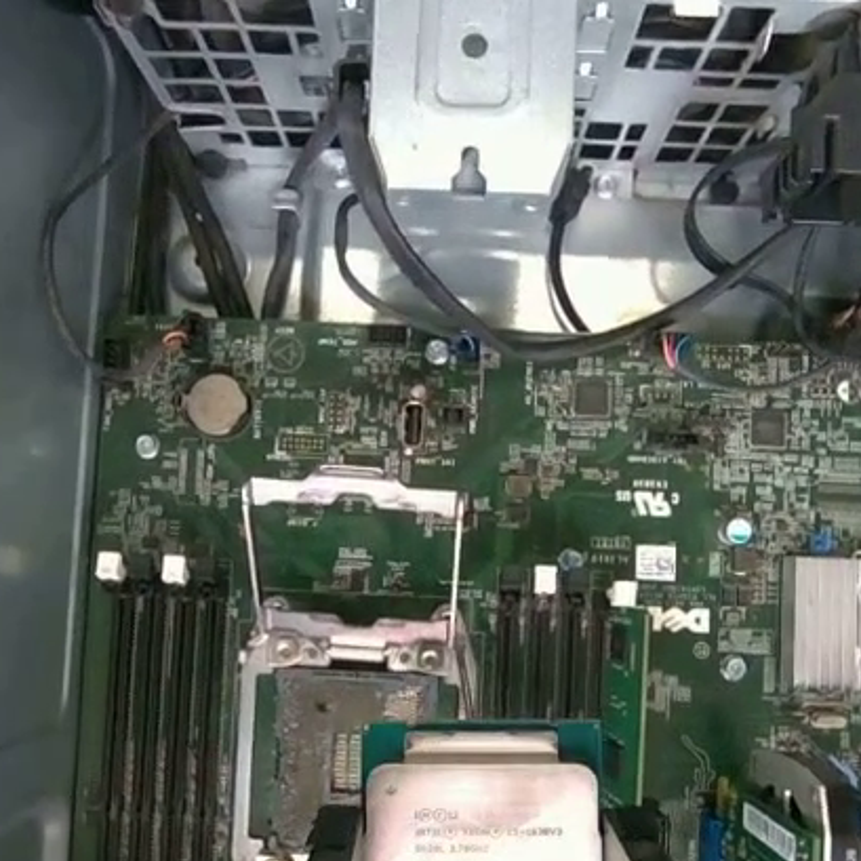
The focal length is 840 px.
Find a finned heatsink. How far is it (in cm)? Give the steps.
Position in the image: (857, 626)
Endpoints: (857, 556), (857, 691)
Apparent span = 691 - 556 = 135 px
Real span ≈ 4.2 cm
Distance from the camera = focal length × real span / apparent span = 840 × 4.2 / 135 = 26.1 cm
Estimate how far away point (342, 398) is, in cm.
27.5
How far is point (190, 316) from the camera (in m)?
0.26
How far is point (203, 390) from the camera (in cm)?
27.1
